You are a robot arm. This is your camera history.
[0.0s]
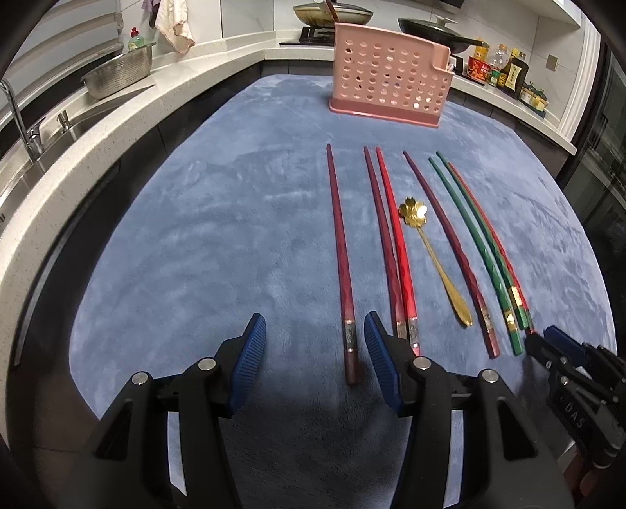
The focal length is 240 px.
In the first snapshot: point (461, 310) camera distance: 149 mm
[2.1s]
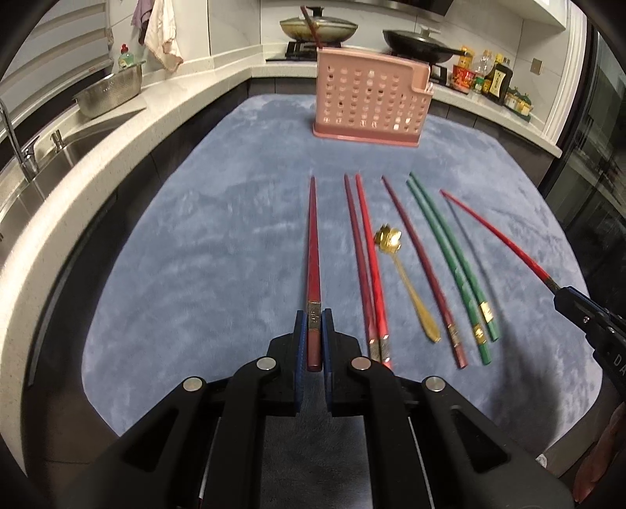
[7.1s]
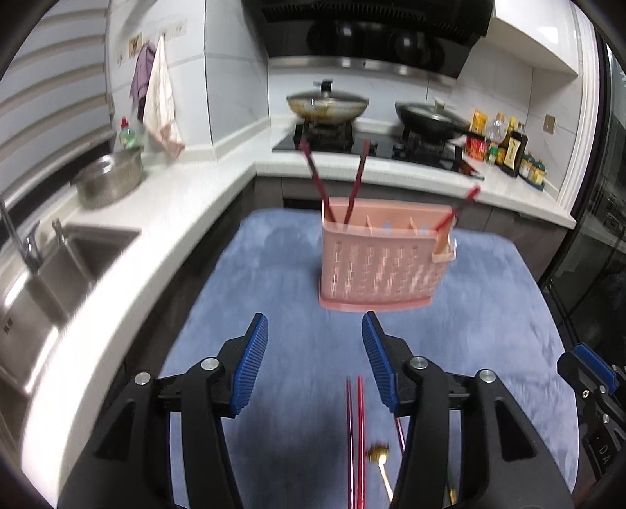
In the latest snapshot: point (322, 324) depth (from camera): 337 mm
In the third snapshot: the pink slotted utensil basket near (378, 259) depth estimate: 286 mm
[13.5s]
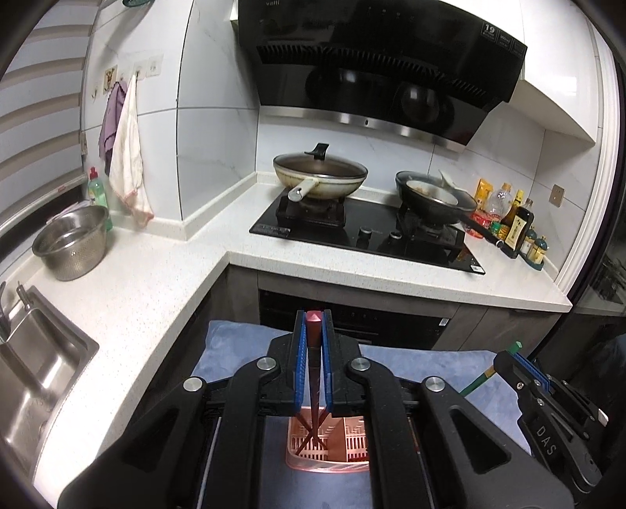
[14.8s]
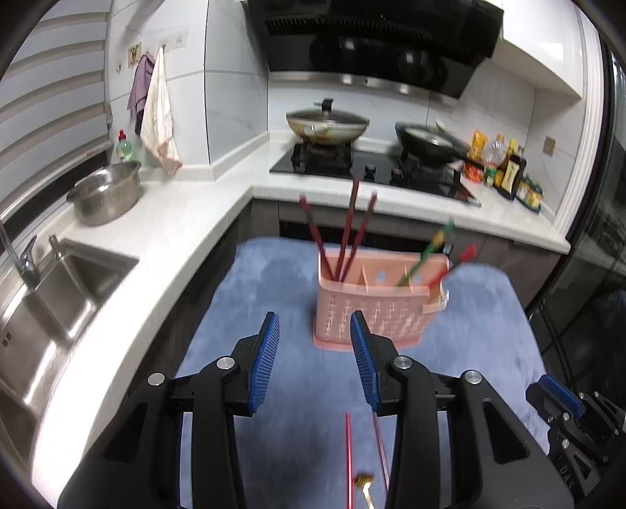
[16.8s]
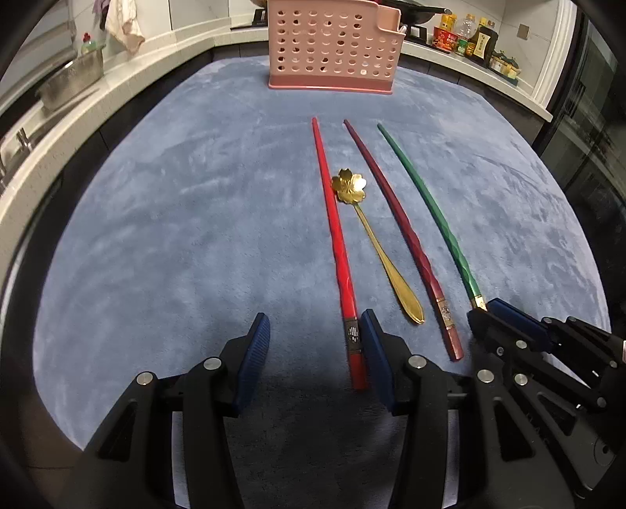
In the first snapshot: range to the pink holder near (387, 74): 263 mm
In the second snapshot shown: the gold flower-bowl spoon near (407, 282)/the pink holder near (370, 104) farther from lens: the pink holder
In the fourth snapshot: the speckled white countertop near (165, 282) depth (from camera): 459 mm
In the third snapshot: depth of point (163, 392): 62 mm
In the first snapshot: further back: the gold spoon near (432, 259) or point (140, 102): point (140, 102)
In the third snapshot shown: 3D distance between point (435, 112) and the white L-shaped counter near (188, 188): 891 mm
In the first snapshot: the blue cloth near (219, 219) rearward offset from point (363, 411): 76 mm
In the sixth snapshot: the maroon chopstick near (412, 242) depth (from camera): 153 mm
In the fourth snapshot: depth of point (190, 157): 552 mm
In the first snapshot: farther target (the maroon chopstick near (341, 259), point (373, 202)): point (373, 202)
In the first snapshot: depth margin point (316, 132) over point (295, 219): 87 mm
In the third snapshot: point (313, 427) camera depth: 226 mm
